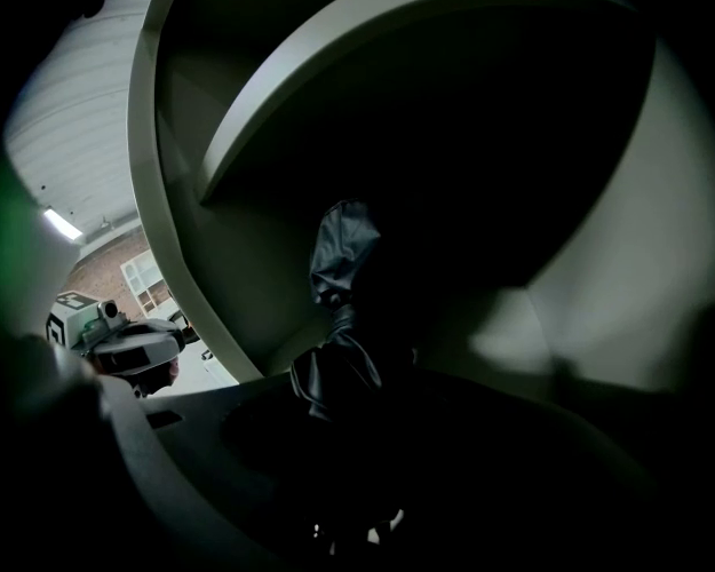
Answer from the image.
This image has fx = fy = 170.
Query: Is the surface at (x=281, y=334) nearer the camera than the surface at (x=352, y=334), or is it the reverse?
Result: the surface at (x=352, y=334)
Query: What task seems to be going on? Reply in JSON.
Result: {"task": "unclear, possibly handling a shiny black item inside a pale curved enclosure"}
Query: Measure how far the surface at (x=281, y=334) and the spot @ (x=342, y=249) are from each other.
Result: 164 millimetres
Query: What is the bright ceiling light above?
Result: A brick wall and a white shelf unit
Query: Is the surface at (x=344, y=241) less than 160 millimetres away from where the picture was taken? Return a boolean.
Result: true
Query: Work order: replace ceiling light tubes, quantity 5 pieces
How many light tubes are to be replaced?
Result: The work order calls for 5 pieces.
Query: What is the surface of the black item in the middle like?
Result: It is shiny and wrinkled, with creases and folds.
Query: So how far away from us is the spot @ (x=342, y=249) in this picture?
Result: 111 millimetres
